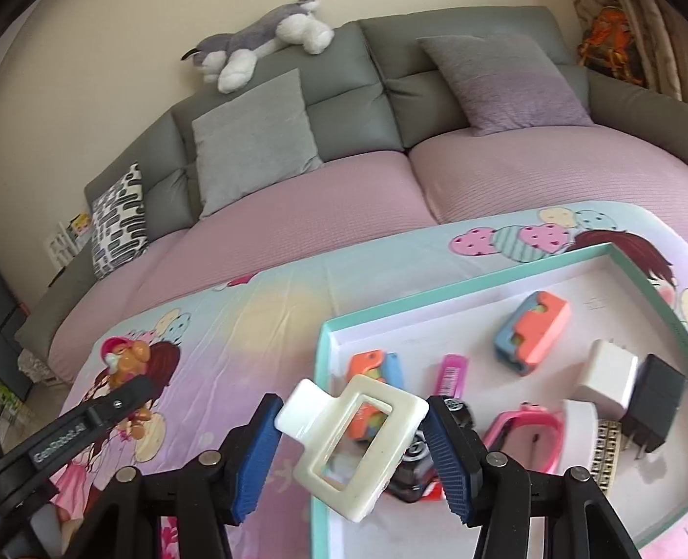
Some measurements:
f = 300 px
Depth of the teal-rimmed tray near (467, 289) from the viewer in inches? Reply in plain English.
That's 9 in.

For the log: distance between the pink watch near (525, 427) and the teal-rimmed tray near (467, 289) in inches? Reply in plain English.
My estimate is 5 in.

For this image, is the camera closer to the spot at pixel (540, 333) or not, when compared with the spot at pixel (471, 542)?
No.

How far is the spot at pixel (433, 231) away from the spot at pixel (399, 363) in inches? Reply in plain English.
Approximately 8 in.

